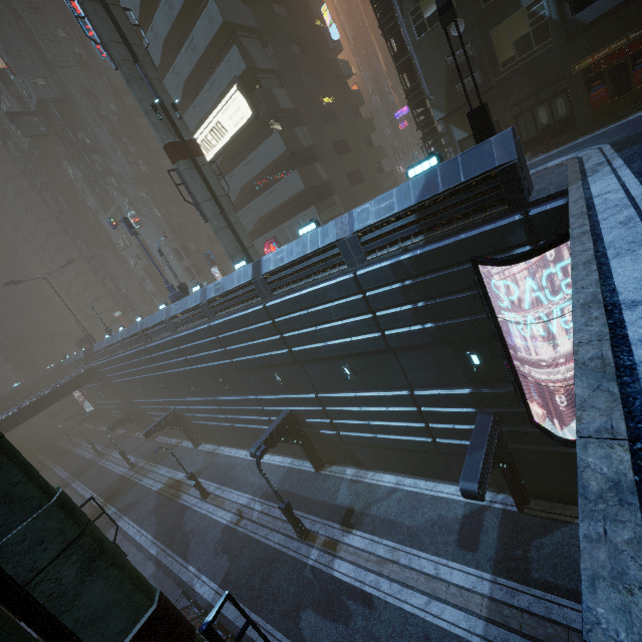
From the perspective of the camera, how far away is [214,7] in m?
22.1

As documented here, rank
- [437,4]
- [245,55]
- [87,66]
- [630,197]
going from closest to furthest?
[630,197], [437,4], [245,55], [87,66]

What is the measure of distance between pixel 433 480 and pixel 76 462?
55.3 metres

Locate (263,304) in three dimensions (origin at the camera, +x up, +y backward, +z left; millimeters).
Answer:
(883, -17125, 3077)

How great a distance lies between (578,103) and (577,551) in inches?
785

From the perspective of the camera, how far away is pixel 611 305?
11.5ft

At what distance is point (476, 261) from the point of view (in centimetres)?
949

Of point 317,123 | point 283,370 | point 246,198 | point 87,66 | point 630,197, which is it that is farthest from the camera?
point 87,66

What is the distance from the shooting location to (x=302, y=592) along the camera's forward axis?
15.0 meters

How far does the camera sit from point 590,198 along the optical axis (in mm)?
6926

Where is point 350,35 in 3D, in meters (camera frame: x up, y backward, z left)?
(37.48, -42.16, -3.89)

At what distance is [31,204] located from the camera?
2532 inches

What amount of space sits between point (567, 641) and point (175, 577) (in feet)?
65.1

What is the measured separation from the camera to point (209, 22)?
22812mm

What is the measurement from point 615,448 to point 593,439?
132 mm

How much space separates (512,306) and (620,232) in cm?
577

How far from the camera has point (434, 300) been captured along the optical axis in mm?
11586

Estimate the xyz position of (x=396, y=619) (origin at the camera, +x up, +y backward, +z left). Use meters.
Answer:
(-11.45, -12.32, -2.91)

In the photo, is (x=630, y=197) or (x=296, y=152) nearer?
(x=630, y=197)

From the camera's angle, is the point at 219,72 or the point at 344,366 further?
the point at 219,72

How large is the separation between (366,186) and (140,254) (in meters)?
36.7

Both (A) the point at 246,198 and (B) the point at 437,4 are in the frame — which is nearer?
(B) the point at 437,4

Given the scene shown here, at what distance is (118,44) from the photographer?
17453 millimetres
